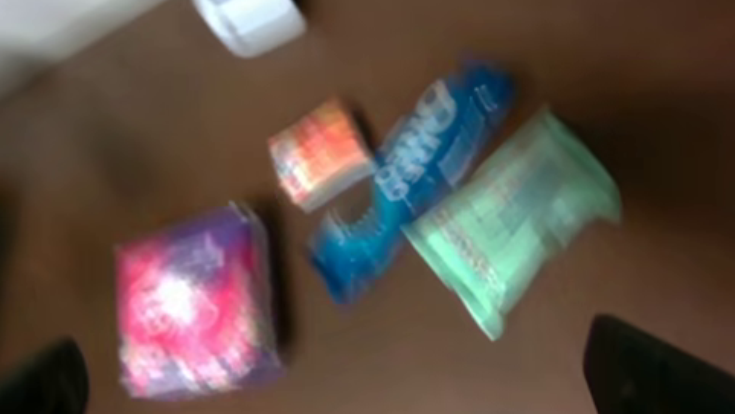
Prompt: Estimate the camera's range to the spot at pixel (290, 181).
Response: About 39.4 cm

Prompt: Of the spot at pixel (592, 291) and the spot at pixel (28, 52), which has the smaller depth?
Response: The spot at pixel (592, 291)

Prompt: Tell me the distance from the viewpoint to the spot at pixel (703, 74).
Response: About 32.1 cm

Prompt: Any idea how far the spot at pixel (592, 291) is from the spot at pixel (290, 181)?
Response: About 22.4 cm

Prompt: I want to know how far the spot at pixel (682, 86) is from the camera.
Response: About 32.4 cm

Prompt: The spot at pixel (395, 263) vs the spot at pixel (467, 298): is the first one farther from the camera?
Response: Yes

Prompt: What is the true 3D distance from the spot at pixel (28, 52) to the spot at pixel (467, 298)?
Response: About 73.3 cm

